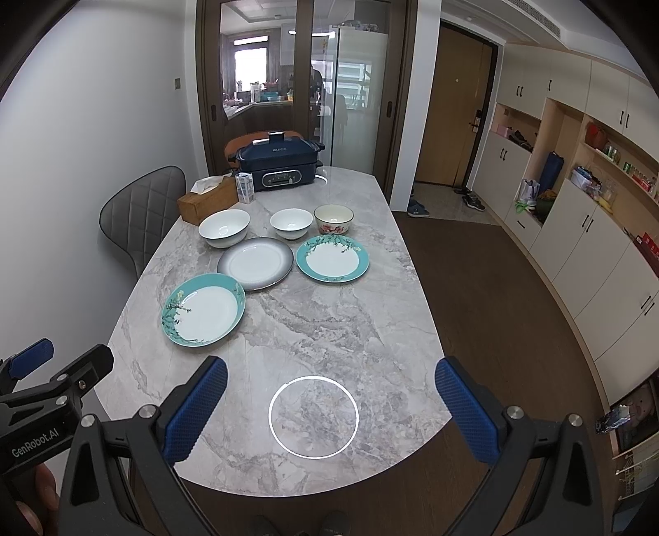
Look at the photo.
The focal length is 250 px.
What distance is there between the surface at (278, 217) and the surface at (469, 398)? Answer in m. 0.703
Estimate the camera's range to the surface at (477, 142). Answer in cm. 247.9
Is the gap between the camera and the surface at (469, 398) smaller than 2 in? No.
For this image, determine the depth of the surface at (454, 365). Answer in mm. 96
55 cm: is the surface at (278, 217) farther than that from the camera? Yes.
